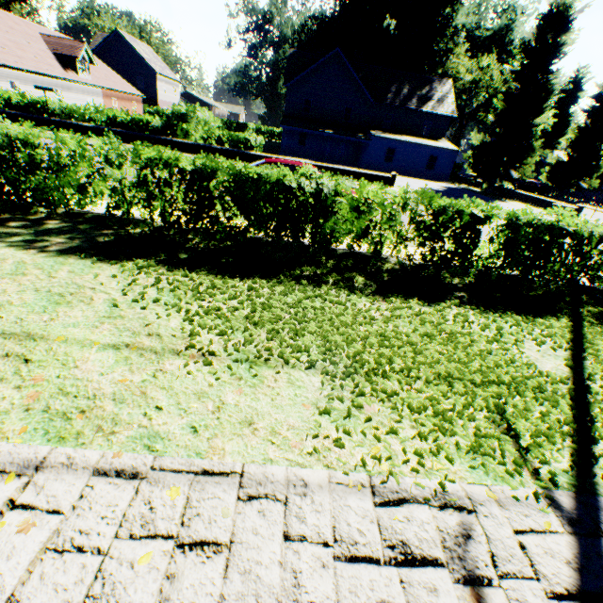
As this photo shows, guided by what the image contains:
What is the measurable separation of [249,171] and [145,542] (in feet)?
19.1

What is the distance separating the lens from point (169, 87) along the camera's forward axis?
2024 inches

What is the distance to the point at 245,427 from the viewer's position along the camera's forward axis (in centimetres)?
294

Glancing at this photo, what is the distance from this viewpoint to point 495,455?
3.03 meters

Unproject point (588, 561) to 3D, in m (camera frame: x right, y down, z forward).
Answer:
(2.25, 2.04, 2.37)

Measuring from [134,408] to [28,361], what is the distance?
1.39 m

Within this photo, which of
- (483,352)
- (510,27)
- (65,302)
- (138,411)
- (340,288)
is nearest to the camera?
(138,411)

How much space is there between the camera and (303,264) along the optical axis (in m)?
6.79

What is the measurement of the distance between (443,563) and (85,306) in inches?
192

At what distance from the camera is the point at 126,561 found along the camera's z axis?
1.94 metres

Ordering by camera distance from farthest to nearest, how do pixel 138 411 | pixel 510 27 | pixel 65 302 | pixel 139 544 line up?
pixel 510 27 → pixel 65 302 → pixel 138 411 → pixel 139 544

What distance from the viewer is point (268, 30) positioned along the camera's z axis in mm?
71750

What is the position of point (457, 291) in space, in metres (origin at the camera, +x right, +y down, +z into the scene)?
(3.51, -0.22, 6.79)

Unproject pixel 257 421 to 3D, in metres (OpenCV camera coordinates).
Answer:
(-0.44, 1.20, 3.01)

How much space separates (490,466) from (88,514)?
11.4 ft

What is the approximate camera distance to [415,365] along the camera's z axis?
162 inches

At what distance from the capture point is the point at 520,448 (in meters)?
3.21

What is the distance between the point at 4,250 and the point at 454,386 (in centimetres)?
752

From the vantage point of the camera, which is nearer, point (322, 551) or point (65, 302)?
point (322, 551)

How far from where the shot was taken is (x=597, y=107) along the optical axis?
37.1 meters

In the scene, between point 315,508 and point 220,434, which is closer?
point 315,508

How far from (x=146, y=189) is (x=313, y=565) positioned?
6.72 m

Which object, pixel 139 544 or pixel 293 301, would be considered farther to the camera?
pixel 293 301
